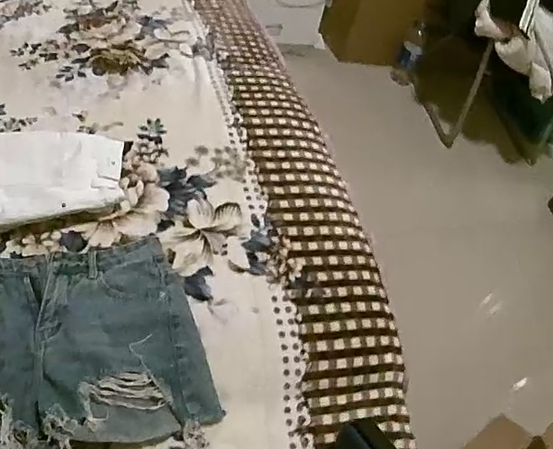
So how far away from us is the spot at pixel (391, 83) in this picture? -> 240.6 centimeters
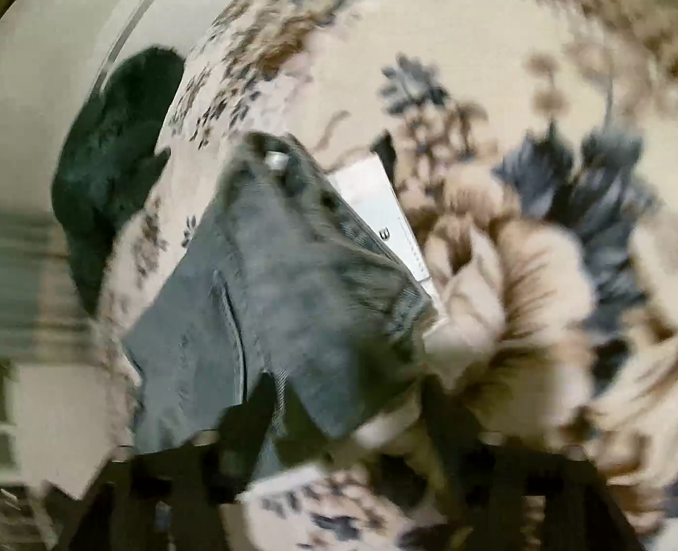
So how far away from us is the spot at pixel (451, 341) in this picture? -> 14.8 centimeters
